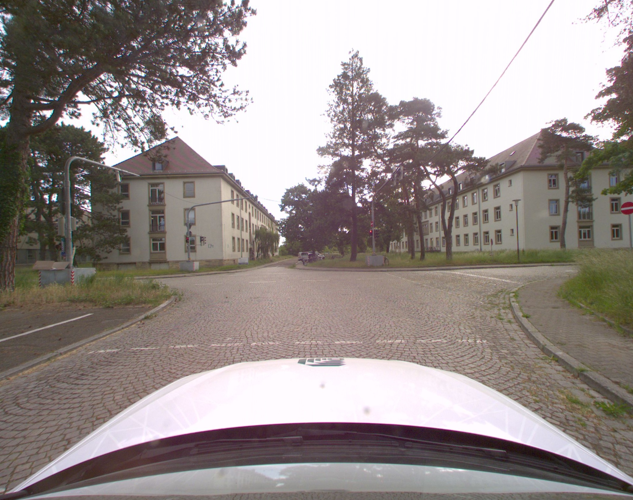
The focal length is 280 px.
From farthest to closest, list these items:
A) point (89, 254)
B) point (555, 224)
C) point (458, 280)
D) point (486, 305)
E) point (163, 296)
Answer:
1. point (555, 224)
2. point (89, 254)
3. point (458, 280)
4. point (163, 296)
5. point (486, 305)

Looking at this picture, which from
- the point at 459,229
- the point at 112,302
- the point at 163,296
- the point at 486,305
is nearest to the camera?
the point at 486,305

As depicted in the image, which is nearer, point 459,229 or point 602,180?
point 602,180

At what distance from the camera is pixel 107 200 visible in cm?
3025

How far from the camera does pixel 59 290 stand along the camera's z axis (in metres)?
10.8

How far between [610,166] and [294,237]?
35736mm

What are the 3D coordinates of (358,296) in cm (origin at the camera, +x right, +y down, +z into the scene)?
(144, 157, 972)

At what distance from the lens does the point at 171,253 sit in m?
36.5

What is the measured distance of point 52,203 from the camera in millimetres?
27247

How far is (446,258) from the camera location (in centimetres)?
2503

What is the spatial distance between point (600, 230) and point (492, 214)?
12.6 meters

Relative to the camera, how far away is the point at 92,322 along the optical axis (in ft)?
22.1

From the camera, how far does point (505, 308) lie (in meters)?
7.50

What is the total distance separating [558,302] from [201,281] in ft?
54.5

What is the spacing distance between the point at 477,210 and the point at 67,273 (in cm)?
5305

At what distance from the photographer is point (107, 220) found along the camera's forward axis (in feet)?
111

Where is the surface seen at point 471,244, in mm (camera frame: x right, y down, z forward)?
(27608, -1000, 50525)

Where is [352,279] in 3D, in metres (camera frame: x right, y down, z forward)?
(1.98, 1.62, 15.58)

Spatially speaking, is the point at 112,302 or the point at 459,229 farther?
the point at 459,229

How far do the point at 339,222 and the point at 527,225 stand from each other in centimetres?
2622

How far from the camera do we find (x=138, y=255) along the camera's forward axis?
3640 cm

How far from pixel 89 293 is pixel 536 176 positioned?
47824 mm

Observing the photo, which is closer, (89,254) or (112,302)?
(112,302)
